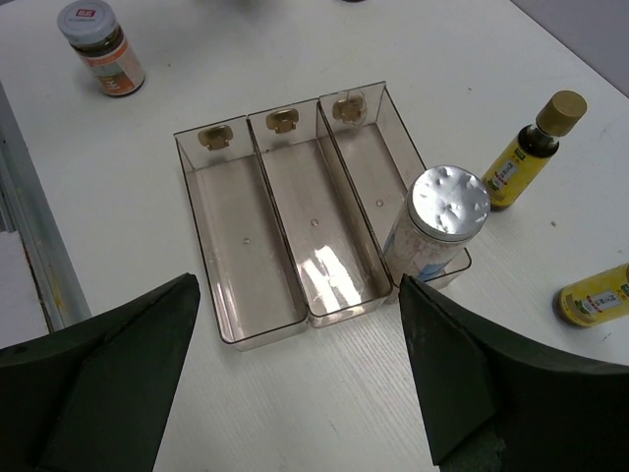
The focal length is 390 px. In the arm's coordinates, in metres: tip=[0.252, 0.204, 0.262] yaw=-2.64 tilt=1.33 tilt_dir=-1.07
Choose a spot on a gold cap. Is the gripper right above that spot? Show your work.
Gold cap: at (566, 107)
Where the gripper would land: (305, 368)
Error right in the image ~ 0.207 m
Error up in the image ~ 0.182 m
Image right, in the arm's axes = (cos(yaw), sin(yaw)) = (cos(-2.64), sin(-2.64)) = (-0.877, -0.481)
Image up, in the arm's axes = (-sin(yaw), cos(yaw)) = (0.481, -0.877)
Move = error right * image right + error up * image up = 0.207 * (-0.877, -0.481) + 0.182 * (0.481, -0.877) = (-0.094, -0.259) m
Target = tip + move = (0.252, 0.204) + (-0.094, -0.259) = (0.158, -0.055) m
Distance to move = sqrt((-0.094)**2 + (-0.259)**2) = 0.276 m
Lined up (within 0.02 m)? 0.276 >= 0.02, so no
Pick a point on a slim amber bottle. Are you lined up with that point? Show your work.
Slim amber bottle: at (534, 147)
Where the gripper would land: (305, 368)
Error right in the image ~ 0.202 m
Error up in the image ~ 0.178 m
Image right, in the arm's axes = (cos(yaw), sin(yaw)) = (cos(-2.64), sin(-2.64)) = (-0.877, -0.481)
Image up, in the arm's axes = (-sin(yaw), cos(yaw)) = (0.481, -0.877)
Move = error right * image right + error up * image up = 0.202 * (-0.877, -0.481) + 0.178 * (0.481, -0.877) = (-0.092, -0.253) m
Target = tip + move = (0.252, 0.204) + (-0.092, -0.253) = (0.160, -0.049) m
Distance to move = sqrt((-0.092)**2 + (-0.253)**2) = 0.269 m
Lined up (within 0.02 m)? 0.269 >= 0.02, so no
